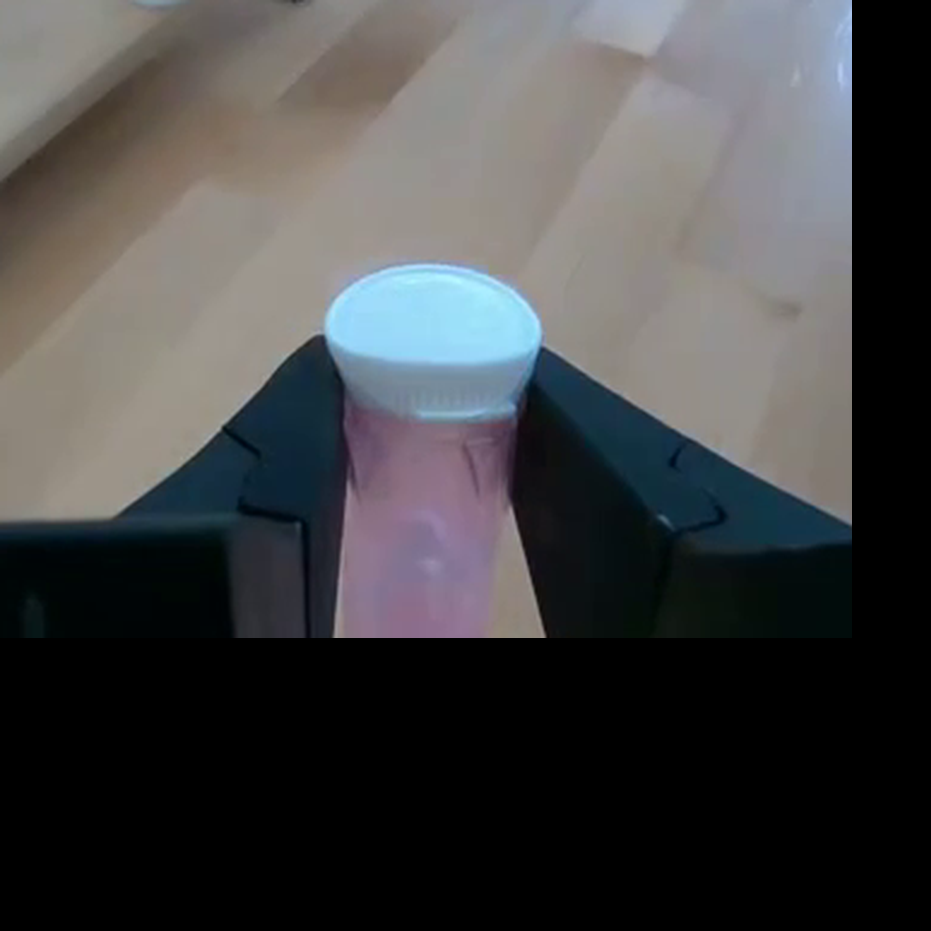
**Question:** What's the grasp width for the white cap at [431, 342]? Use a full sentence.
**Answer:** For the white cap at [431, 342], the width is 1.0 inches.

